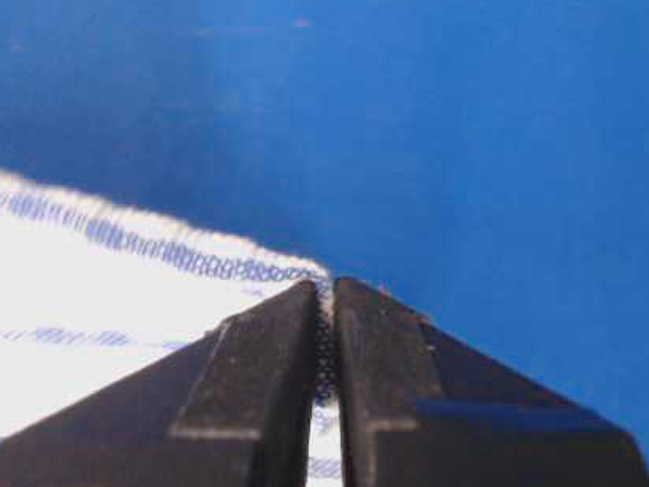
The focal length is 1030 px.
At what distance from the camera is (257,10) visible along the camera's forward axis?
25.0 cm

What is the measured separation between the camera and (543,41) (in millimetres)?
266

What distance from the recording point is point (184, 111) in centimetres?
24.4

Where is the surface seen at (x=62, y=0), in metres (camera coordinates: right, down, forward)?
(-0.060, -0.056, 0.239)

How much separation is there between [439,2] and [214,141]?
6.8 cm

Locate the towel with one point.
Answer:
(10, 317)

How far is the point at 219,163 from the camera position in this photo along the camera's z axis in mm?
245

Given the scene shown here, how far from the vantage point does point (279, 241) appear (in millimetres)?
247

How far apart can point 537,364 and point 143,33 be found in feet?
0.413

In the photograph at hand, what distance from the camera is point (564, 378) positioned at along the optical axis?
0.260m

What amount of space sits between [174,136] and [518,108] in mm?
87

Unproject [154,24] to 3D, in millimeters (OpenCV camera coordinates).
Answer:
(-40, -52, 244)

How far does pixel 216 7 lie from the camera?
0.247 meters

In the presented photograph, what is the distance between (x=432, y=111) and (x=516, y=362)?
0.066 m

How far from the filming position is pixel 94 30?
0.240 meters
